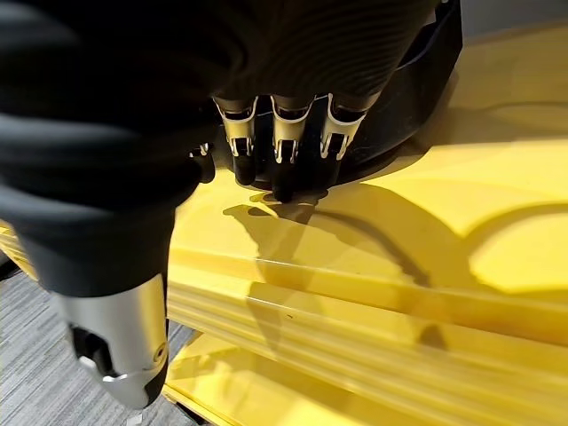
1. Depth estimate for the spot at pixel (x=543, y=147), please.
14.6cm
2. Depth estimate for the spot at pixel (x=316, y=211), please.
16.5cm
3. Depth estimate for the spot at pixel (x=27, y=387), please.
82.8cm
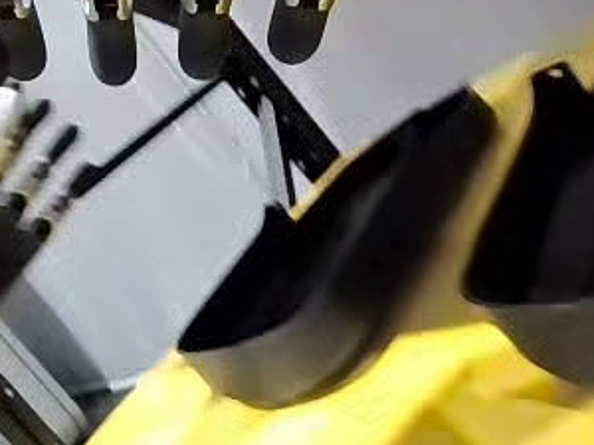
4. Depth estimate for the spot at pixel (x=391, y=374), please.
31.4cm
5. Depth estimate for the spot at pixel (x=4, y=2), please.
6.6cm
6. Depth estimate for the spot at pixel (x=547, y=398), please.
23.9cm
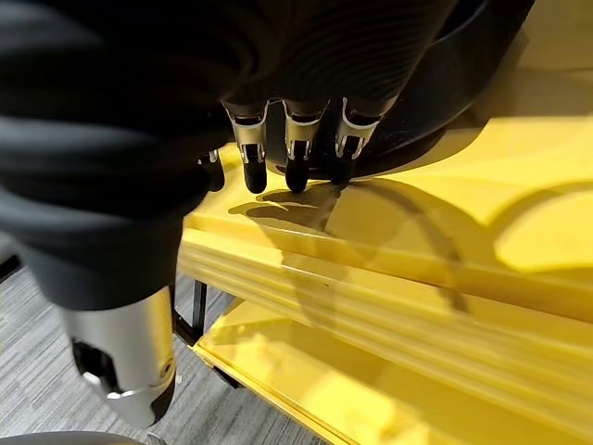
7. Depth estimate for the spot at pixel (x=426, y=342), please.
12.0cm
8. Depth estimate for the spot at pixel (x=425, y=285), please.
11.8cm
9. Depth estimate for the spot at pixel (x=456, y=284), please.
11.8cm
